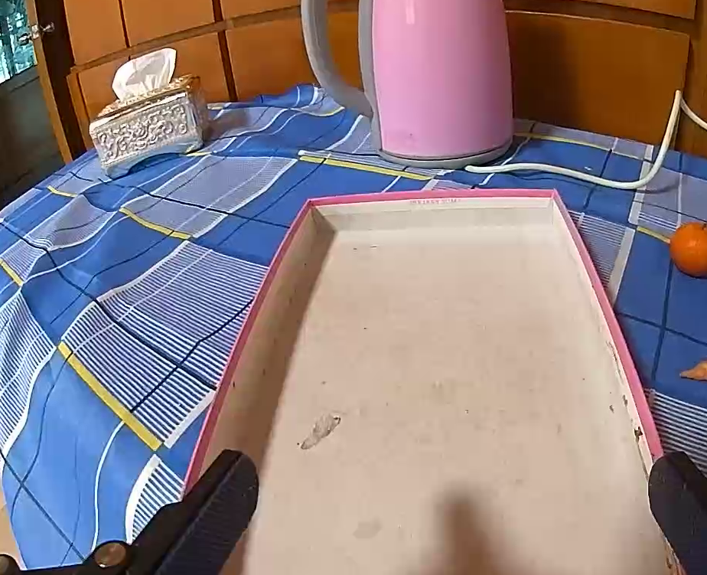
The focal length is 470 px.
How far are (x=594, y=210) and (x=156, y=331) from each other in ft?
1.10

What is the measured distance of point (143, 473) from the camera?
0.702 ft

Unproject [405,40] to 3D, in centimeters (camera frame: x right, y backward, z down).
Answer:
(3.6, -36.3, -21.1)

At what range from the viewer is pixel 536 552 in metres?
0.15

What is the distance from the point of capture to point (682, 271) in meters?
0.27

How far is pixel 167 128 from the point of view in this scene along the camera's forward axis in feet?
1.99

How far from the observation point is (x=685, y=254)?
10.08 inches

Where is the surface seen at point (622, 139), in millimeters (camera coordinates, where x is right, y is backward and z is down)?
(291, -445, -172)

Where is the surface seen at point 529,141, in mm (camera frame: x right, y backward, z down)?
(180, -458, -158)

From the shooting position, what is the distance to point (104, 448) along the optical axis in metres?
0.23

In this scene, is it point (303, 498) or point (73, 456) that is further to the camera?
point (73, 456)

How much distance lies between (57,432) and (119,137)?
0.47 m

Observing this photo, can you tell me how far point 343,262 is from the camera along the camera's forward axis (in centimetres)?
32.4

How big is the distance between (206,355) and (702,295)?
32.0cm

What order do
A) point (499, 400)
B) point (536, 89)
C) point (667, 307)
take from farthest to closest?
1. point (536, 89)
2. point (667, 307)
3. point (499, 400)

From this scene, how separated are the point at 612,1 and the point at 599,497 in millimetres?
497

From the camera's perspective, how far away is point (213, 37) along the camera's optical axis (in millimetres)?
759

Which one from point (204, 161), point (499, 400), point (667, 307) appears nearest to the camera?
point (499, 400)

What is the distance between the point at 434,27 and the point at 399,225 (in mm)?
177

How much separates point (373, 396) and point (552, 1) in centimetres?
48.4

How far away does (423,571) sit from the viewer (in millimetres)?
152

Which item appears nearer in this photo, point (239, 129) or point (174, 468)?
point (174, 468)

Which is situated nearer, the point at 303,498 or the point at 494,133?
the point at 303,498
